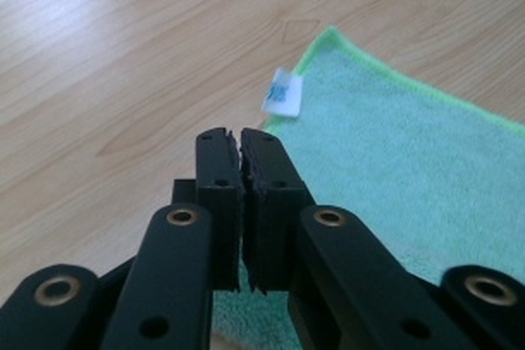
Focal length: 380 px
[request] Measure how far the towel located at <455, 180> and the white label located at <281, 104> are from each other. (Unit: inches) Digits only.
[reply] 3.6
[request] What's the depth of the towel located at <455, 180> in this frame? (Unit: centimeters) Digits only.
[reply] 17.9
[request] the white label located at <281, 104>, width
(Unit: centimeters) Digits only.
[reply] 1.8
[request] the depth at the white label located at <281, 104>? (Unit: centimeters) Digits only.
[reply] 19.8
